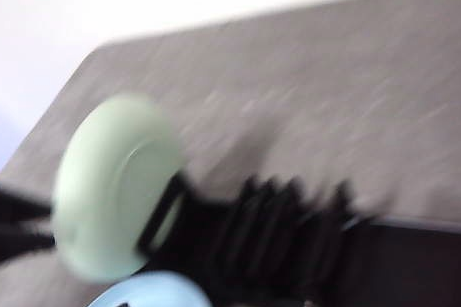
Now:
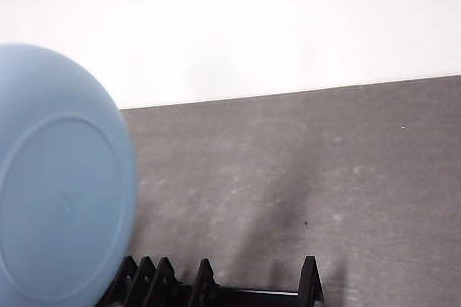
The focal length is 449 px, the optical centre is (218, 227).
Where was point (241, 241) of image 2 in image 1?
[390, 160]
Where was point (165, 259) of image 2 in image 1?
[298, 179]
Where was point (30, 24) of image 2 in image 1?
out of view
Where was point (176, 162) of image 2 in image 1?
[309, 68]
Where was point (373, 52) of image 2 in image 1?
out of view
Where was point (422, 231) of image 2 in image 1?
out of view
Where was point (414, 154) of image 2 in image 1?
out of view
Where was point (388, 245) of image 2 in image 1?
out of view
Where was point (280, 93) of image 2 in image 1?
out of view
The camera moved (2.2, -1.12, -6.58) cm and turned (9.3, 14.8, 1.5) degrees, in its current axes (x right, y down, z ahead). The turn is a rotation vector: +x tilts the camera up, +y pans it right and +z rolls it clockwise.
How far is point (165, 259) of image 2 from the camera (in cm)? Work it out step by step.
Match in image 1: (298, 179)
Lens distortion: small
With the camera's turn undone = (298, 179) rotated by (-9.3, -14.8, -1.5) degrees = (180, 252)
Parallax in x = 180 - 165 = 15 px
Pixels from centre = 180 - 218 = -38 px
Depth = (focal length * move right - pixels from centre * move ahead) / parallax = (449 * 2.2 - (-38) * (-6.58)) / 15 = (987.8 - 250.04) / 15 = 737.76 / 15 = 49.2 cm
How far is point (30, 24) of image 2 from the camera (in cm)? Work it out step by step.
Match in image 1: out of view, so can't triangulate
Depth by eye ~ 80.4 cm
